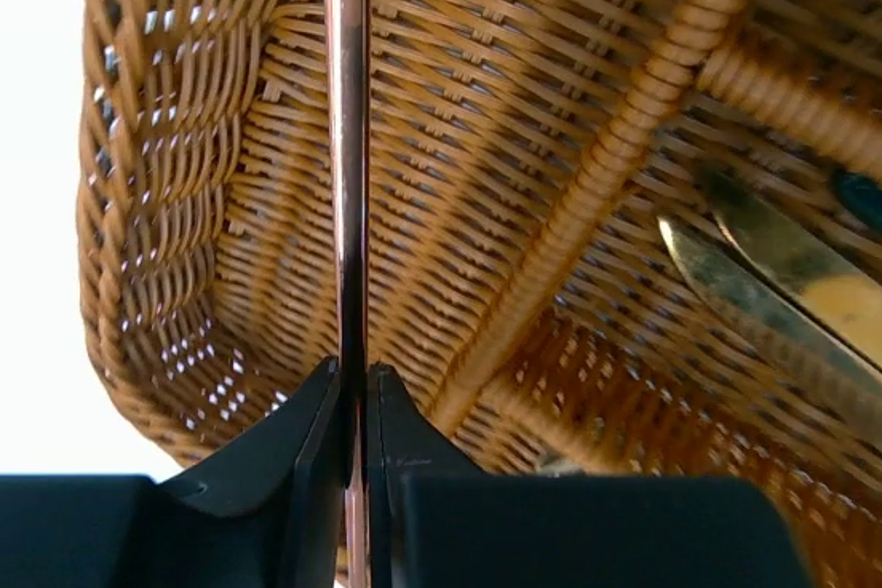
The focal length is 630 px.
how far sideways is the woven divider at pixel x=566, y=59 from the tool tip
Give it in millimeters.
53 mm to the right to line up with the woven divider at pixel x=566, y=59.
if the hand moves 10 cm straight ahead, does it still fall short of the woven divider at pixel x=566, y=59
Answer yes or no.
No
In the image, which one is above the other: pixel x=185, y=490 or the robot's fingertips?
In the image, the robot's fingertips are above pixel x=185, y=490.
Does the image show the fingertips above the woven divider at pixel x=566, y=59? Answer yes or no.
No.
